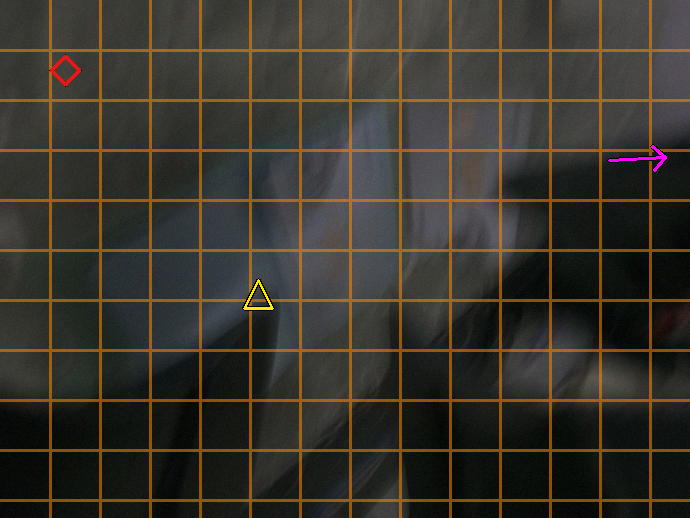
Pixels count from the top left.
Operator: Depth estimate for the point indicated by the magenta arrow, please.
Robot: about 0.179 m
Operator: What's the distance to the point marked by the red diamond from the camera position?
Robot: about 0.116 m
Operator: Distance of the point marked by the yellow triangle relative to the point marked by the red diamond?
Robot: about 0.097 m
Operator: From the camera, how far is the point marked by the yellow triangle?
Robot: about 0.176 m
